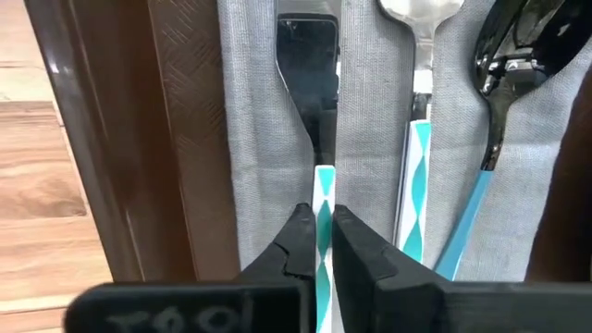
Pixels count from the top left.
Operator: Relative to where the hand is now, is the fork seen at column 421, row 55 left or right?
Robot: Relative to the end effector, the fork seen at column 421, row 55 falls on the right.
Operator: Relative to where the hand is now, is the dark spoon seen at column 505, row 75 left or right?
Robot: Relative to the end effector, the dark spoon seen at column 505, row 75 falls on the right.
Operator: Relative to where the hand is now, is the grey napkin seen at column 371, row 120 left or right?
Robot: Relative to the end effector, the grey napkin seen at column 371, row 120 falls on the right.
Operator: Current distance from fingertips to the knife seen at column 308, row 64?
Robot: From the end effector fingertips to the knife seen at column 308, row 64 it is 55 mm.
